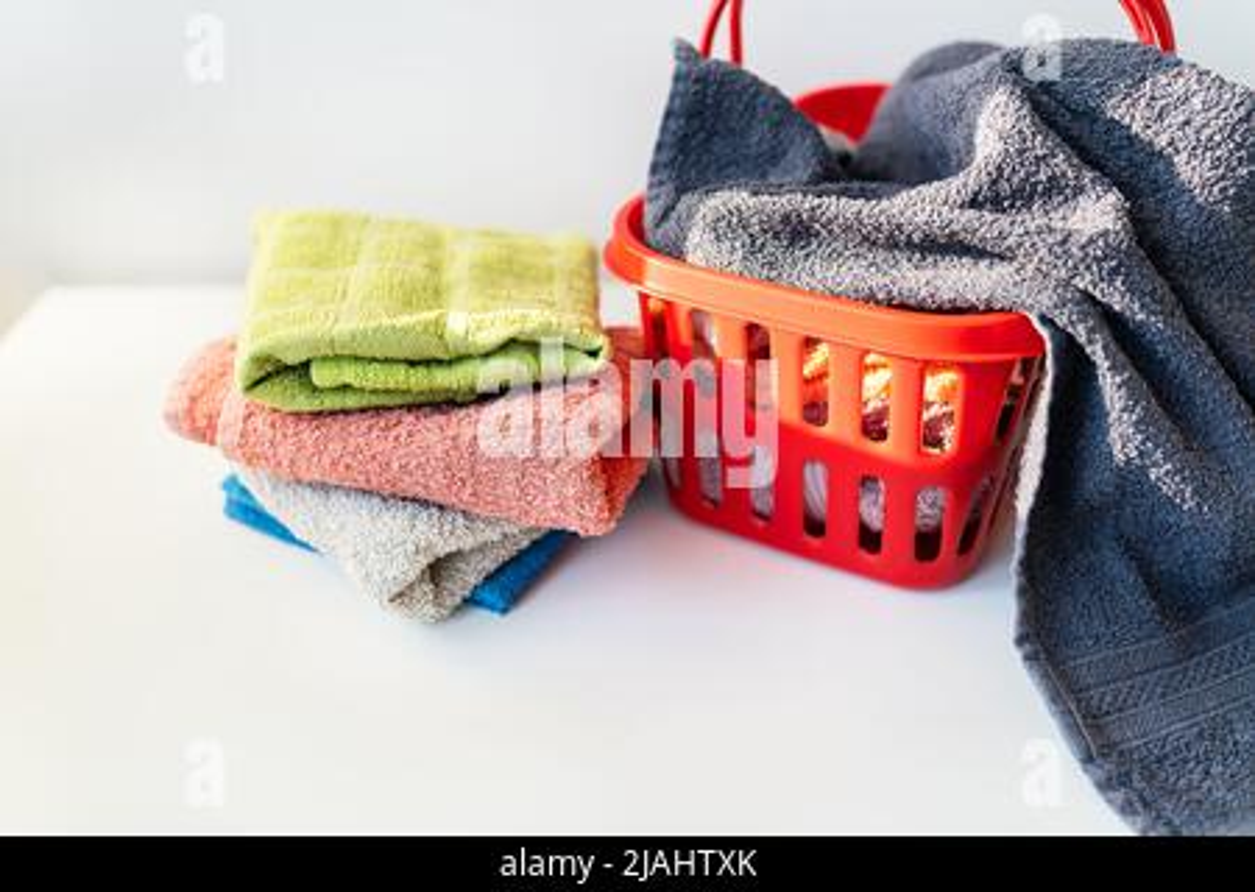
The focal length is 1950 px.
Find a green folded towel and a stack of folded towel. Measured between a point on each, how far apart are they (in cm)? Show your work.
Green folded towel: pixel (411, 313), depth ≈ 102.1 cm
Stack of folded towel: pixel (419, 402), depth ≈ 101.1 cm
Gap in the image plane ≈ 4.7 cm
Depth gap = 102.1 - 101.1 = 1.0 cm
Total distance = √(gap in the image plane² + depth gap²) = √(4.7² + 1.0²) = 4.8 cm
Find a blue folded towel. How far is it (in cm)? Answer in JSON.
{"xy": [481, 595], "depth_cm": 103.6}
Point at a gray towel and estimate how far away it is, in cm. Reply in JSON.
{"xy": [394, 542], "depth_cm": 100.5}
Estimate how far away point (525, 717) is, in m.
0.972
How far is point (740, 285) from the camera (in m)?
0.988
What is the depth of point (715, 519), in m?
1.105
